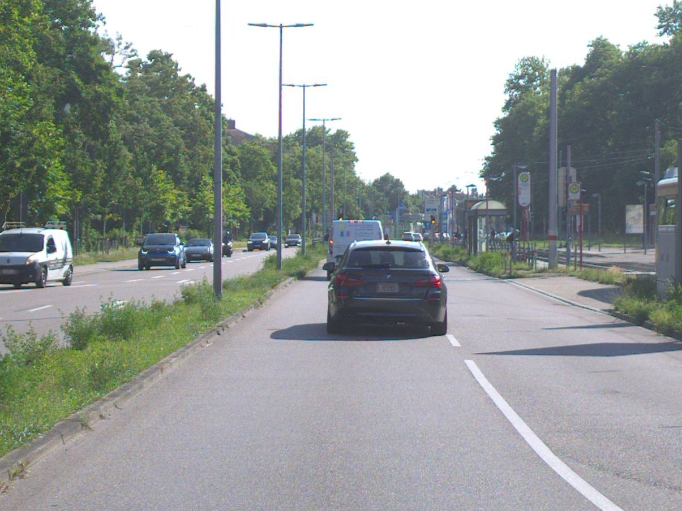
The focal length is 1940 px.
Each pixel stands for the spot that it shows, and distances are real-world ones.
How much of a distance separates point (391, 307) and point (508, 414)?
461 inches

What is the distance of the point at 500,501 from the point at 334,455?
2408mm

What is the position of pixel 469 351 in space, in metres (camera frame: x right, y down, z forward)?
(1.70, 1.27, 25.67)

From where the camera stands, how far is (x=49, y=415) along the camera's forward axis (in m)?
14.5

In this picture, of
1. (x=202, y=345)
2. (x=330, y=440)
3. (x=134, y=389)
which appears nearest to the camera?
(x=330, y=440)

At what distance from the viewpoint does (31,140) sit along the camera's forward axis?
2995 inches

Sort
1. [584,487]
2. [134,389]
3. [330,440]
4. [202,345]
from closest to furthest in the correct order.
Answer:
[584,487] → [330,440] → [134,389] → [202,345]

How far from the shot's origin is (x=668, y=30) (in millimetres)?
30645

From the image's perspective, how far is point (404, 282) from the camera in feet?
94.0

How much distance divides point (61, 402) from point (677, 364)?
34.1 feet

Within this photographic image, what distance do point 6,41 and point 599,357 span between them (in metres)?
53.8

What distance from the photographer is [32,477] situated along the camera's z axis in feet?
39.3

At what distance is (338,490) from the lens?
1171cm

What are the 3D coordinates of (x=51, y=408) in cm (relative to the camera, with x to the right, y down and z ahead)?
(-224, 118, 1503)

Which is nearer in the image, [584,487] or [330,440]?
[584,487]

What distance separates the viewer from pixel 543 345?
27.1 meters

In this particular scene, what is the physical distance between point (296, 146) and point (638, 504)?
5662cm

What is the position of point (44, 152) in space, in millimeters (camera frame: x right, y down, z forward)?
(-11508, -3956, 75425)

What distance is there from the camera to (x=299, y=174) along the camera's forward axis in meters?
67.6

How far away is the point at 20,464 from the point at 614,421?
241 inches

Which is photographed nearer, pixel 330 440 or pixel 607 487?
pixel 607 487

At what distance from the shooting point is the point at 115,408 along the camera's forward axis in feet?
52.9

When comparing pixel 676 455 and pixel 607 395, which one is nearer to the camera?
pixel 676 455
